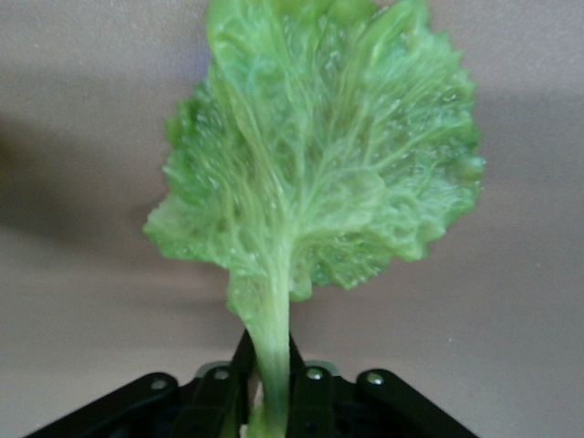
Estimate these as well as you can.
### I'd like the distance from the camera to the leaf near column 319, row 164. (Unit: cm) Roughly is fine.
roughly 11 cm

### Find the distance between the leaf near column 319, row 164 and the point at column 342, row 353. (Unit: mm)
roughly 103 mm

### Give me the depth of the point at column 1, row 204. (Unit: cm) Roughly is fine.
roughly 14 cm

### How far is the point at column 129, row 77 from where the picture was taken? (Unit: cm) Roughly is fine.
roughly 12 cm

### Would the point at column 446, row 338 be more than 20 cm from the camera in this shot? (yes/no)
no

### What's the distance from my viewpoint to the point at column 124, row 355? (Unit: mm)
roughly 175 mm

